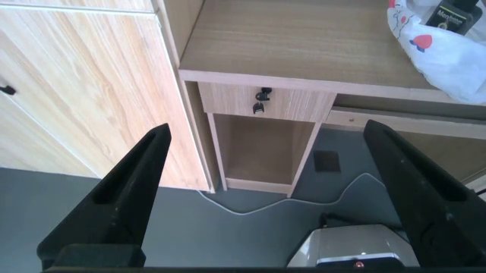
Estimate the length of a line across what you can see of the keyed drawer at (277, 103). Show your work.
Actual size ≈ 28.1 cm
Edges: (202, 98), (328, 107)
Apparent size = √((328 - 202)² + (107 - 98)²) = 126 px
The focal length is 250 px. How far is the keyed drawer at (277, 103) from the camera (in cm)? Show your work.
Depth = focal length · actual size / apparent size = 250 · 28.1 / 126 = 55.8 cm
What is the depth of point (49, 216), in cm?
104.5
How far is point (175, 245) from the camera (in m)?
0.98
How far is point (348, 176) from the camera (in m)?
1.12
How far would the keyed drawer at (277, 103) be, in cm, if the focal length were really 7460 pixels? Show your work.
Depth = focal length · actual size / apparent size = 7460 · 28.1 / 126 = 1663.7 cm
